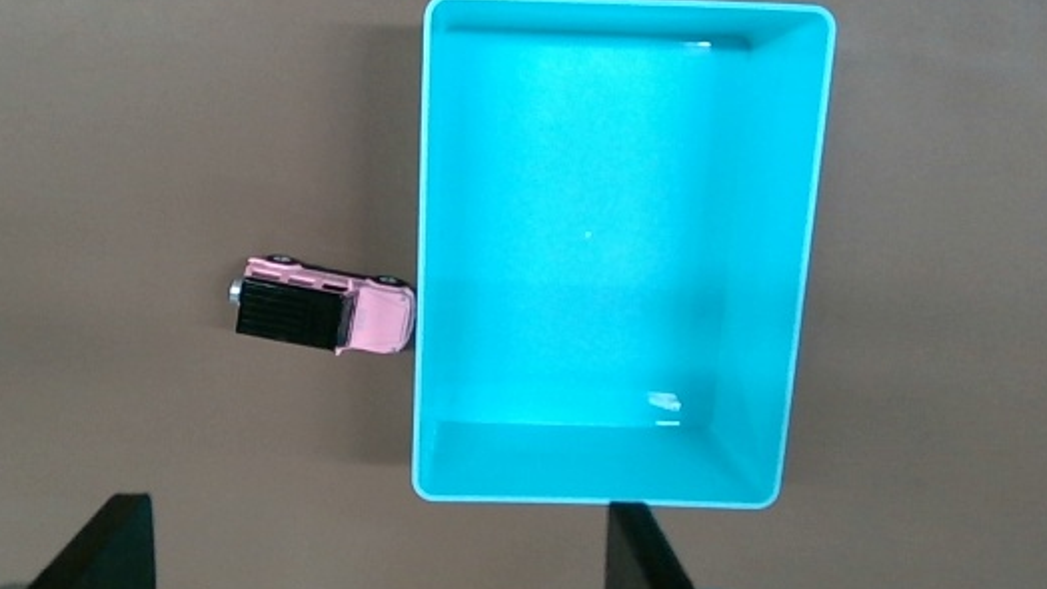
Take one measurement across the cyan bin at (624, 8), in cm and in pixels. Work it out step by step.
Real size ≈ 26.4 cm
Edge pixels: (419, 245), (808, 257)
Size in pixels = √((808 - 419)² + (257 - 245)²) = 389 px
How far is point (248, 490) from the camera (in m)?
0.614
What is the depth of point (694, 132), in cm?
56.4
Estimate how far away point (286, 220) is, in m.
0.578
